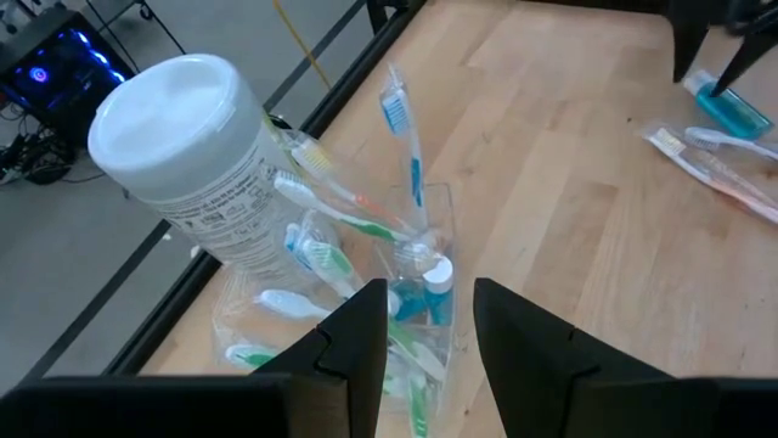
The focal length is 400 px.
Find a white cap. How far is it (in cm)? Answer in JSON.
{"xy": [439, 278], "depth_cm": 27.6}
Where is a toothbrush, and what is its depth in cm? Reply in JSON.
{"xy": [287, 183], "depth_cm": 27.1}
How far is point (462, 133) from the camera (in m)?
0.461
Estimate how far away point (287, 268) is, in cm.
34.5
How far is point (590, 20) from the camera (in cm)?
51.5
